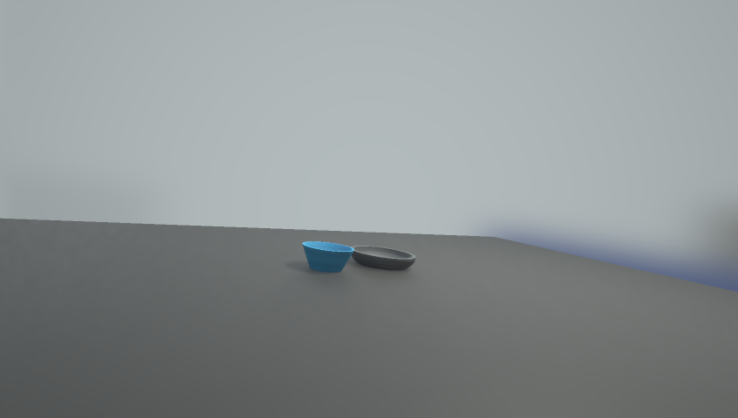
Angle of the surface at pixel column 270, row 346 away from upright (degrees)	90 degrees
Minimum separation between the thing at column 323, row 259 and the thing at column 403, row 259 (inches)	1.1 inches
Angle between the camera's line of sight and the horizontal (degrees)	4 degrees
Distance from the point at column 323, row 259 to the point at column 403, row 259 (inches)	4.2 inches
